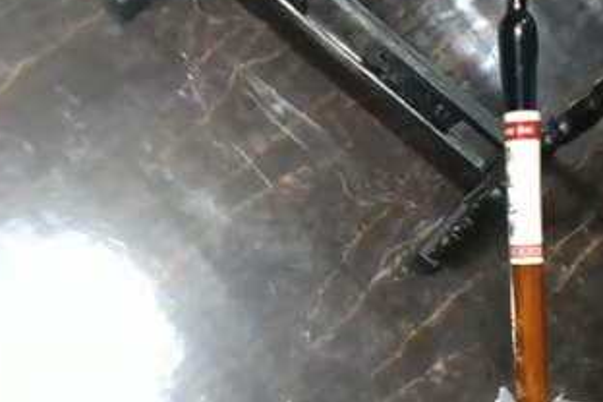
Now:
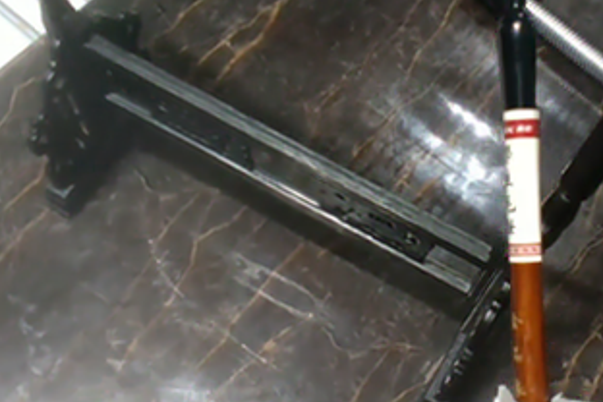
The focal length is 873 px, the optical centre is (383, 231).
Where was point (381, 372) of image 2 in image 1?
[383, 223]
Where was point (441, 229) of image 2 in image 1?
[470, 106]
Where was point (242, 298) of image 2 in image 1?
[269, 131]
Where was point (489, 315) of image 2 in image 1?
[495, 193]
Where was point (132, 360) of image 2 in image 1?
[162, 166]
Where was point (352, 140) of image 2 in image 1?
[399, 1]
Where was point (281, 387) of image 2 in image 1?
[291, 218]
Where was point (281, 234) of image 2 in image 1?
[316, 79]
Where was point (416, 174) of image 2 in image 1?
[453, 47]
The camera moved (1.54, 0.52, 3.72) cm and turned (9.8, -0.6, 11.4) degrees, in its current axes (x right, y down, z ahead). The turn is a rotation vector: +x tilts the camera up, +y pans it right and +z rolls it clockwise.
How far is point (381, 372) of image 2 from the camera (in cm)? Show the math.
Same point in image 1: (383, 223)
Lens distortion: small
Without the rotation = (383, 223) rotated by (-9.8, 0.6, -11.4) degrees = (406, 372)
Parallax in x = 406 − 381 = 25 px
Pixels from centre = 406 − 383 = 23 px
Depth = (focal length × move right − pixels from centre × move ahead) ÷ parallax = (873 × 1.54 − 23 × 3.72) ÷ 25 = (1344.42 − 85.56) ÷ 25 = 1258.86 ÷ 25 = 50.4 cm
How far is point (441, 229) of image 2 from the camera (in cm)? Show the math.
Same point in image 1: (470, 106)
Lens distortion: small
Without the rotation = (470, 106) rotated by (-9.8, 0.6, -11.4) degrees = (467, 240)
Parallax in x = 467 − 441 = 26 px
Pixels from centre = 467 − 383 = 84 px
Depth = (focal length × move right − pixels from centre × move ahead) ÷ parallax = (873 × 1.54 − 84 × 3.72) ÷ 26 = (1344.42 − 312.48) ÷ 26 = 1031.94 ÷ 26 = 39.7 cm
